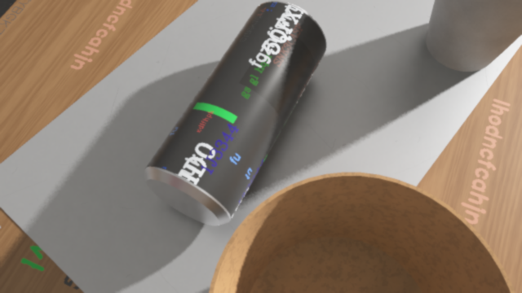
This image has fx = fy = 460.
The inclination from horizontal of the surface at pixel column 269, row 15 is 18°.
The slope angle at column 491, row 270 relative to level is 83°.
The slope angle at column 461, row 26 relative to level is 83°.
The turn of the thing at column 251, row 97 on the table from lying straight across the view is 63°.
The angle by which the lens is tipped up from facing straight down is 27°.
